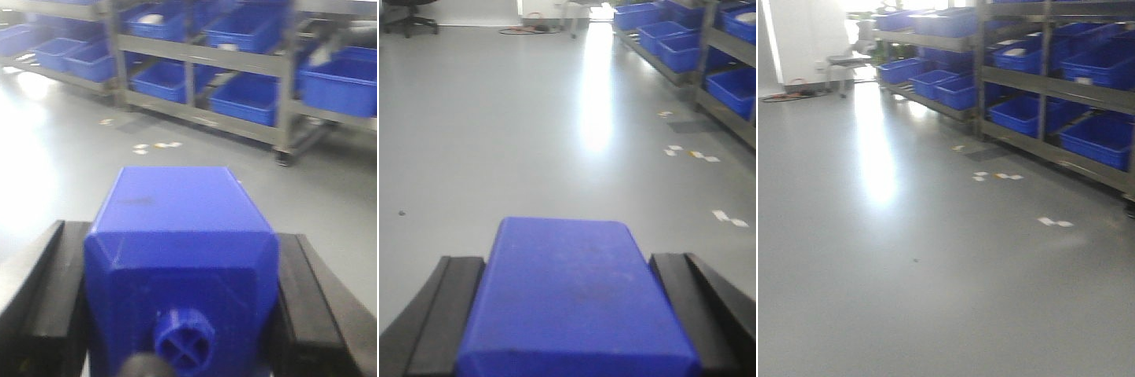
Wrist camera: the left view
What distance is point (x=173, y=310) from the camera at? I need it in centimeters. Roughly 8.3 cm
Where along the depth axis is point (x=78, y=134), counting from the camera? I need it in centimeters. Roughly 257.0 cm
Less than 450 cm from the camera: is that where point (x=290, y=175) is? Yes
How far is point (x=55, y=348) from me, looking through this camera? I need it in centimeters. Roughly 7.7 cm
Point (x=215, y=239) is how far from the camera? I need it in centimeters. Roughly 8.6 cm
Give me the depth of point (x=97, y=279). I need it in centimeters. Roughly 8.4 cm
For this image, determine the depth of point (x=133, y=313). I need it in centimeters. Roughly 8.3 cm
